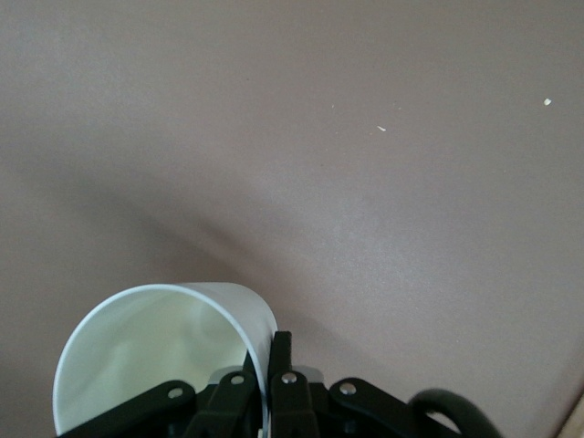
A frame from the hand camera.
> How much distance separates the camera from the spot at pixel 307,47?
25.5 cm.
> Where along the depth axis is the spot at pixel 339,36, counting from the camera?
25.6 cm.
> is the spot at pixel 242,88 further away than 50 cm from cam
No.
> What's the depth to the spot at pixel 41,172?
24.8 cm.
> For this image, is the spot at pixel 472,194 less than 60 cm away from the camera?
Yes.
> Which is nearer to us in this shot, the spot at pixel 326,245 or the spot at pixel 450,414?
The spot at pixel 450,414.
